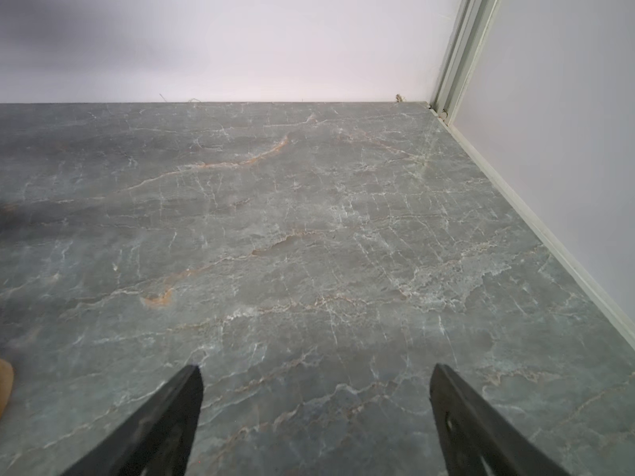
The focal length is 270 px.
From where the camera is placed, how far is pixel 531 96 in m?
0.309

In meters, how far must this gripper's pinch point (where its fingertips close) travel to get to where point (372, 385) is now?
0.074

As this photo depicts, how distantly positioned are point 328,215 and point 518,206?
0.193m

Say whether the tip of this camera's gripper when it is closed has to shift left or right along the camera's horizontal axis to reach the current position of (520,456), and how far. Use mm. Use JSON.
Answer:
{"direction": "right", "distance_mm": 46}

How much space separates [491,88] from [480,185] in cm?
16.0

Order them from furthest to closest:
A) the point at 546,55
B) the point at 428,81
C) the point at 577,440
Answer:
1. the point at 428,81
2. the point at 546,55
3. the point at 577,440

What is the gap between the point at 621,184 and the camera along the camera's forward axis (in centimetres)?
23.3

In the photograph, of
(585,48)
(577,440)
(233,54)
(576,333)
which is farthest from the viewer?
(233,54)

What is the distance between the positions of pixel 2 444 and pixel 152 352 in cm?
6.9

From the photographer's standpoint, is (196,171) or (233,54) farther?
(233,54)

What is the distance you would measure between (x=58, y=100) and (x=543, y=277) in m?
0.616

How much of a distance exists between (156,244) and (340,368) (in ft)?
0.550

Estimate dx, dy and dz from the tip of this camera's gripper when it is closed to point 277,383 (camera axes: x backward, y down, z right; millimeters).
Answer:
(-58, 29, -22)

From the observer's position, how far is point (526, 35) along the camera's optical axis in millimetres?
314

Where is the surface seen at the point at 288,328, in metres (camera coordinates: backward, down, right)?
(-0.175, 0.055, -0.019)

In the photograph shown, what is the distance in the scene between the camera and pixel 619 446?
143 mm

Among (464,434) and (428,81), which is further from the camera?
(428,81)

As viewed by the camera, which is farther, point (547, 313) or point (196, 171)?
point (196, 171)

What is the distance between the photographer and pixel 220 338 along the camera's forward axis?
16.8 cm

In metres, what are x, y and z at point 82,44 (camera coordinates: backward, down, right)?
(-0.345, -0.242, -0.315)

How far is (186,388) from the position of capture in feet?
0.290

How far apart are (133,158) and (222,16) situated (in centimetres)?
21.2

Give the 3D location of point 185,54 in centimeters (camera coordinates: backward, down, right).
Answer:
(-36.4, -23.9, -18.5)

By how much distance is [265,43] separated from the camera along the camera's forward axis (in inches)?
14.43

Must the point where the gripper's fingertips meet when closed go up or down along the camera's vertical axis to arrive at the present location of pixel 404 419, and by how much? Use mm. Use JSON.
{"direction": "down", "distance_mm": 42}

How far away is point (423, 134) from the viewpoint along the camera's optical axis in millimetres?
353

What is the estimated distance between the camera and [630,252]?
0.229 m
